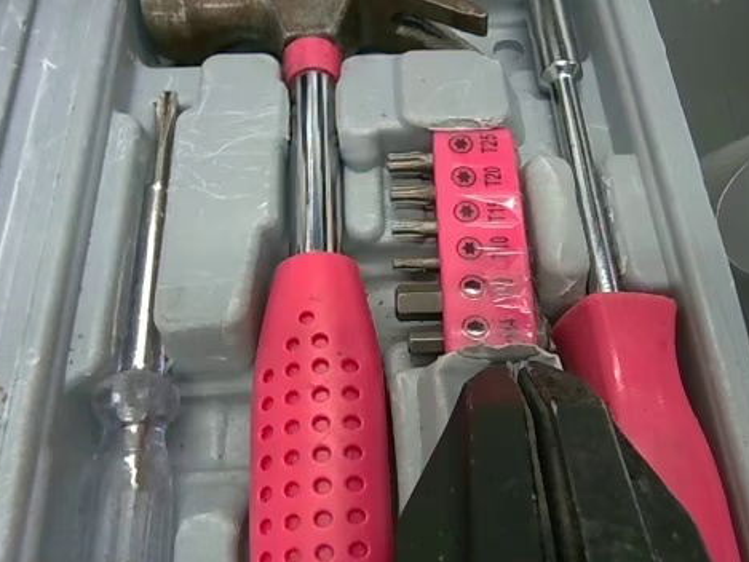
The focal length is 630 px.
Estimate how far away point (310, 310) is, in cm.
10.2
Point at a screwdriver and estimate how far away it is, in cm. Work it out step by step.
Pixel: (615, 336)
Edge pixels: (565, 363), (673, 324)
Apparent size = √((673 − 565)² + (363 − 324)²) = 115 px
Actual size ≈ 2.0 cm
Depth = focal length × actual size ÷ apparent size = 630 × 2.0 ÷ 115 = 11.0 cm
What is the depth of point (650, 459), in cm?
9.6
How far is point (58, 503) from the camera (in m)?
0.092
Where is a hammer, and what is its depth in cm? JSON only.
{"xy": [304, 8], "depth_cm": 13.1}
